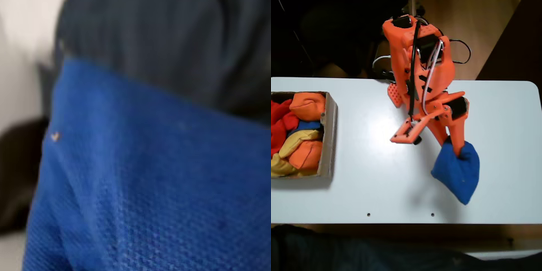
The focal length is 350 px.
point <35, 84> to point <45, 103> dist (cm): 7.4
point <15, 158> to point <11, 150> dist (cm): 3.0
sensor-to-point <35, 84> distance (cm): 112.5
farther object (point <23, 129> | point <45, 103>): point <45, 103>
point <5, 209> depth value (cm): 84.3
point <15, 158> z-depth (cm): 87.7
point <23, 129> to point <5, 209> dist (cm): 20.0
